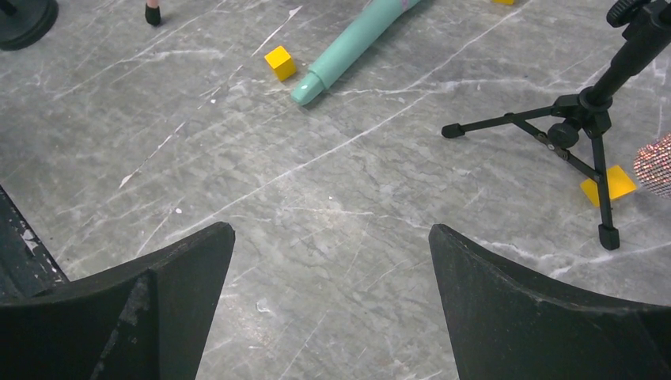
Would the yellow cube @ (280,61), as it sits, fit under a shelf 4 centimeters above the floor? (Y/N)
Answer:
Y
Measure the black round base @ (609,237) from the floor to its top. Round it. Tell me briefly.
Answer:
The black round base @ (609,237) stands 2 centimeters high.
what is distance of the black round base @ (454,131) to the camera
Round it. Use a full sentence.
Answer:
The distance between the lens and the black round base @ (454,131) is 35 centimeters.
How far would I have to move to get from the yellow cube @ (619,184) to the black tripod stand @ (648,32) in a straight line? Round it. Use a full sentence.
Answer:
The distance from the yellow cube @ (619,184) to the black tripod stand @ (648,32) is 15 centimeters.
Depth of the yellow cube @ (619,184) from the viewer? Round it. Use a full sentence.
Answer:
The estimated depth of the yellow cube @ (619,184) from the camera is 29 centimeters.
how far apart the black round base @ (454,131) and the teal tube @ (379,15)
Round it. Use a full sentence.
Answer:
As the crow flies, the black round base @ (454,131) to the teal tube @ (379,15) is 16 centimeters.
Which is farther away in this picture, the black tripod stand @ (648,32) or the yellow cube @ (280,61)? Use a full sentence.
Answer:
Ranking the black tripod stand @ (648,32) and the yellow cube @ (280,61) by depth, the farther comes out as the yellow cube.
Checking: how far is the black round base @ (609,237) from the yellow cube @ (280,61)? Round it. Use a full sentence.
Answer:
The distance from the black round base @ (609,237) to the yellow cube @ (280,61) is 37 centimeters.
